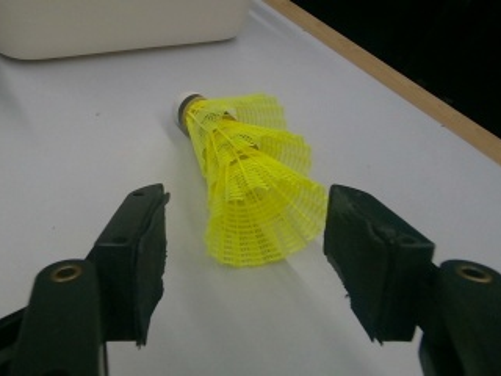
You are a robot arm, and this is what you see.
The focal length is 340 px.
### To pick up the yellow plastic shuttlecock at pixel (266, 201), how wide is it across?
Roughly 6.1 cm

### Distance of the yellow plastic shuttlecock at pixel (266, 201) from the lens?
Roughly 19.9 cm

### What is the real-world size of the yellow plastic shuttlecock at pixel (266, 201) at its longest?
Roughly 9.6 cm

